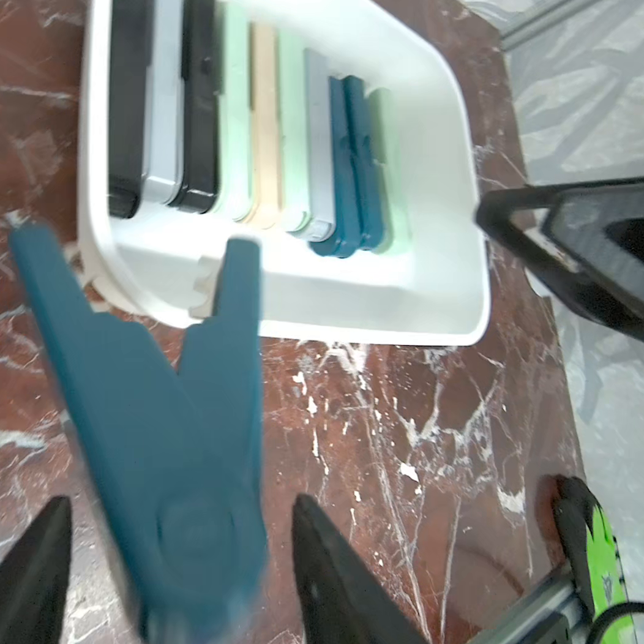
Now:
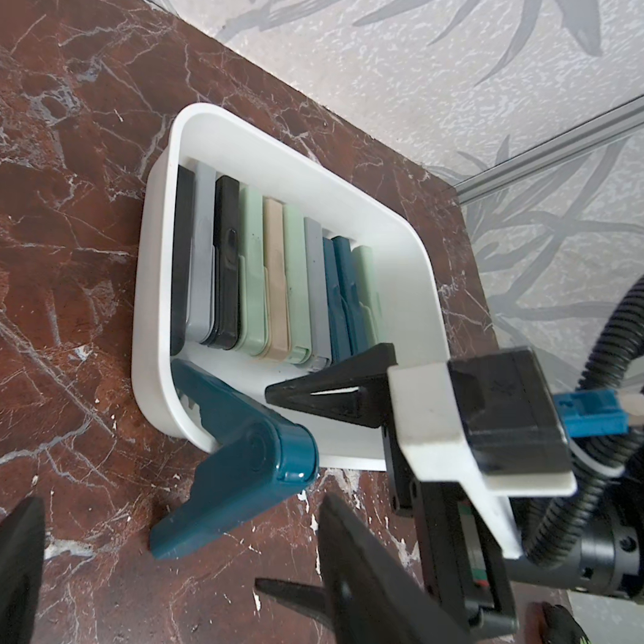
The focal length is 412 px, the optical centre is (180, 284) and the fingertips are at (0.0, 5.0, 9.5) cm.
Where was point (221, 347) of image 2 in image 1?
[193, 210]
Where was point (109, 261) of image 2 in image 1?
[45, 105]
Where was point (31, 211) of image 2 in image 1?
out of view
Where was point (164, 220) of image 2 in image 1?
[95, 36]
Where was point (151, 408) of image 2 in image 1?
[101, 280]
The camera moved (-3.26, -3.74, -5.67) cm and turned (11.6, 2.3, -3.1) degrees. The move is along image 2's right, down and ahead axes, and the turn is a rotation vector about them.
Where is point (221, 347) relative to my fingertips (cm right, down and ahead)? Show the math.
Same point in image 1: (193, 210)
Lens distortion: small, but non-square pixels can throw off triangulation
Estimated depth ≈ 33.2 cm
Right of the camera ≈ 3.3 cm
Down from the camera ≈ 4.8 cm
Offset = (right, down, depth) - fingertips = (3.3, 4.8, 33.2) - (0.0, 5.0, 9.5) = (3.3, -0.2, 23.7) cm
Between the fingers? no
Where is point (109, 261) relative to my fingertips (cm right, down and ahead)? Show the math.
Same point in image 1: (45, 105)
Lens distortion: small, but non-square pixels can throw off triangulation
Estimated depth ≈ 32.0 cm
Right of the camera = (x - centre x) · depth / focal length = (109 - 180) · 32.0 / 412 = -5.5 cm
Down from the camera = (y - centre y) · depth / focal length = (261 - 284) · 32.0 / 412 = -1.8 cm
Offset = (right, down, depth) - fingertips = (-5.5, -1.8, 32.0) - (0.0, 5.0, 9.5) = (-5.5, -6.8, 22.5) cm
Between the fingers? no
